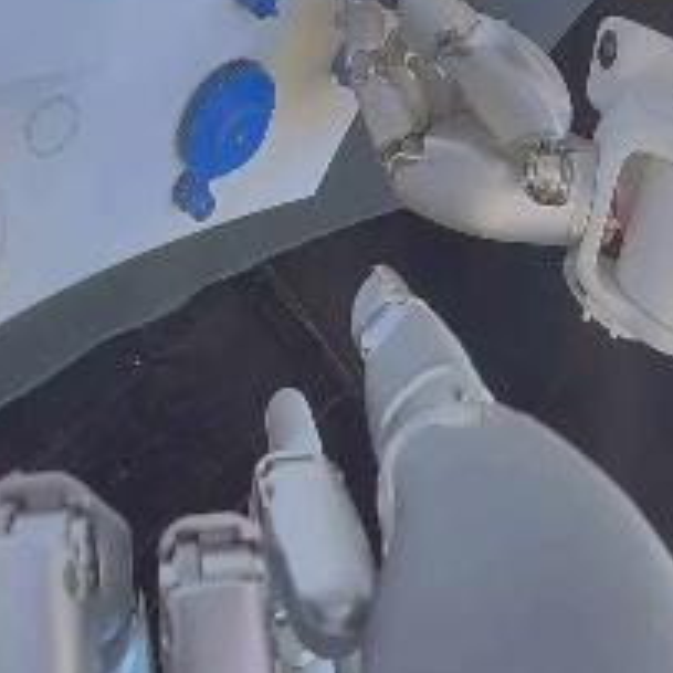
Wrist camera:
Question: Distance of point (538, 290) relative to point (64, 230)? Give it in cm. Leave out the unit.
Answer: 93.2

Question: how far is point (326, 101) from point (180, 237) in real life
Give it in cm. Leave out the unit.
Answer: 12.9

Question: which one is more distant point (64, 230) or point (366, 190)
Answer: point (366, 190)

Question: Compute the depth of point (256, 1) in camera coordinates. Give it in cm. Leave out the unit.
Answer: 19.7

